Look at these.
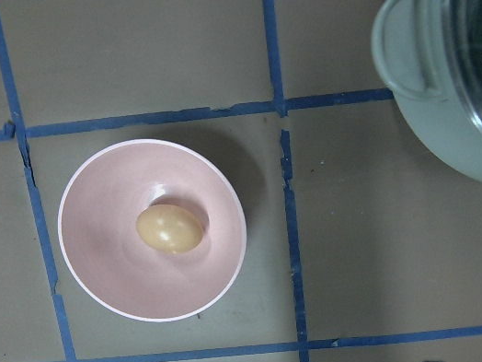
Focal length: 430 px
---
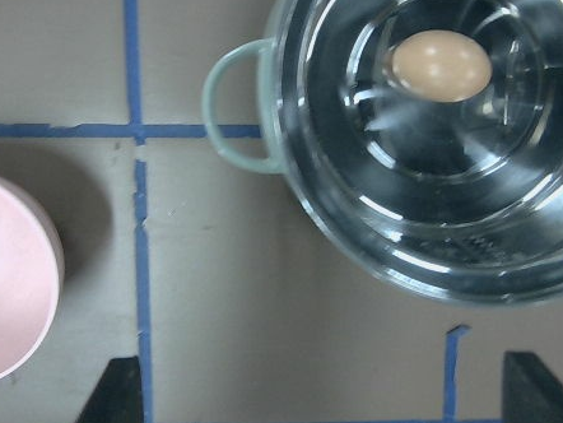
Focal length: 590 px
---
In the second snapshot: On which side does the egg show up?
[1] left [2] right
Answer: 2
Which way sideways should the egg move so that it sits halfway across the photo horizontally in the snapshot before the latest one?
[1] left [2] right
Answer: 2
